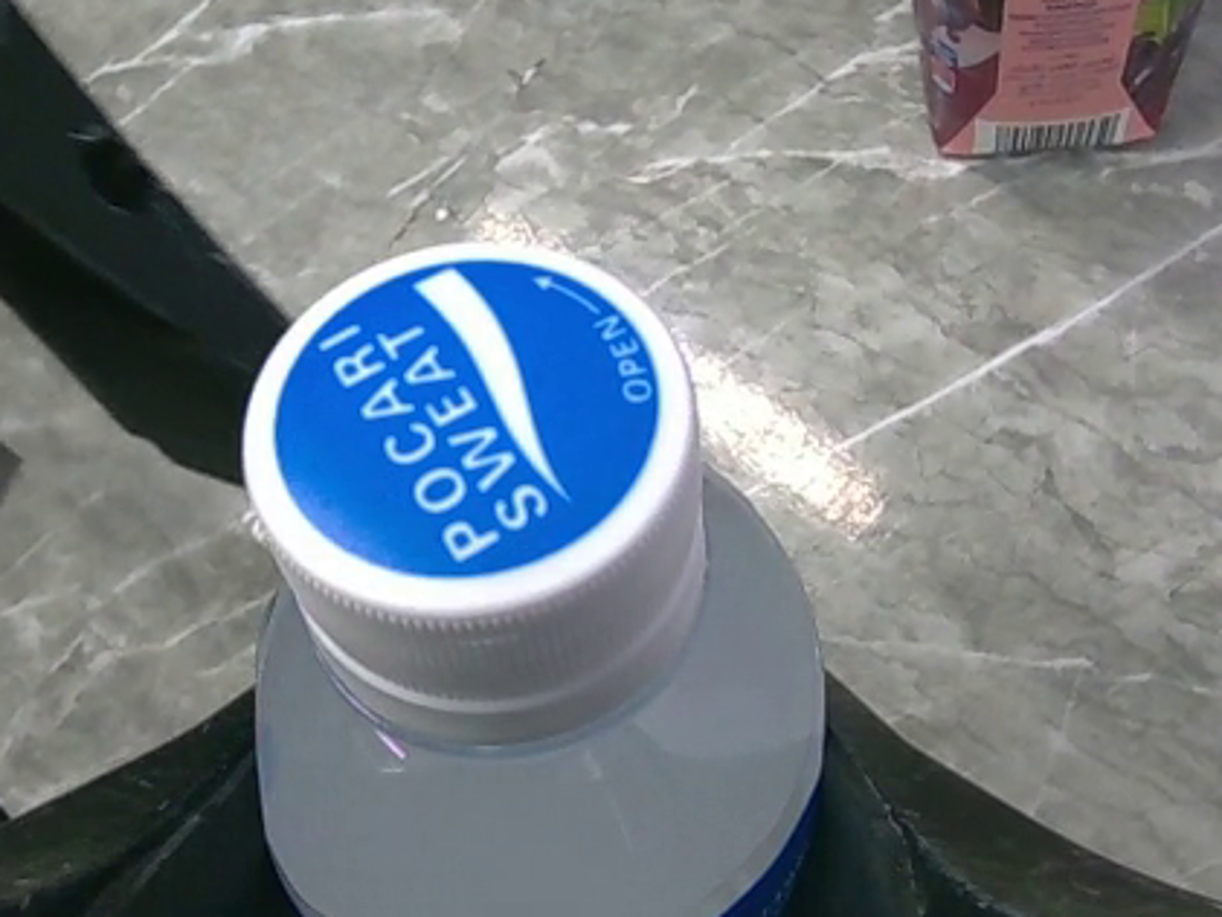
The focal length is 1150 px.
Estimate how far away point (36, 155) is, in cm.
12.5
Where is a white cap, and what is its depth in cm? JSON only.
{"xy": [471, 436], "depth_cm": 7.1}
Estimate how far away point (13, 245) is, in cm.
13.1
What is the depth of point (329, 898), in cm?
9.9
